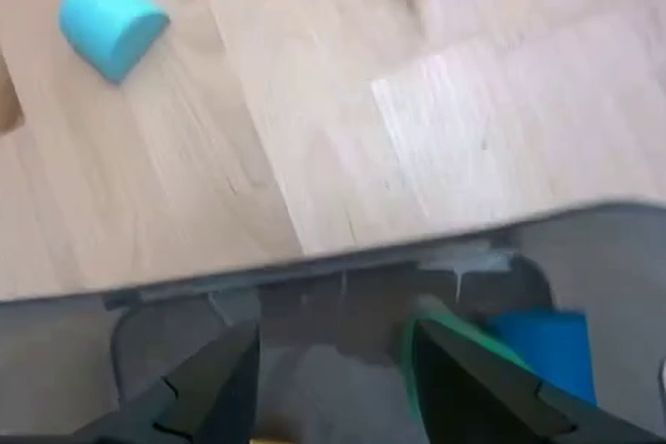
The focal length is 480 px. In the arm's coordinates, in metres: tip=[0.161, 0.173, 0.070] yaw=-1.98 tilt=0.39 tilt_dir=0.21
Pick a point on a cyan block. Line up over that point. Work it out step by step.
Cyan block: pixel (114, 21)
Where the gripper would land: (363, 293)
Error right in the picture ~ -0.094 m
Error up in the picture ~ 0.104 m
Picture right, in the arm's axes = (cos(yaw), sin(yaw)) = (cos(-1.98), sin(-1.98)) = (-0.398, -0.917)
Picture up, in the arm's axes = (-sin(yaw), cos(yaw)) = (0.917, -0.398)
Move = error right * picture right + error up * picture up = -0.094 * (-0.398, -0.917) + 0.104 * (0.917, -0.398) = (0.133, 0.045) m
New position = tip + move = (0.161, 0.173) + (0.133, 0.045) = (0.294, 0.218) m
Length of the move = sqrt(0.133**2 + 0.045**2) = 0.140 m
Lined up to begin with (within 0.02 m)? 0.140 >= 0.02, so no
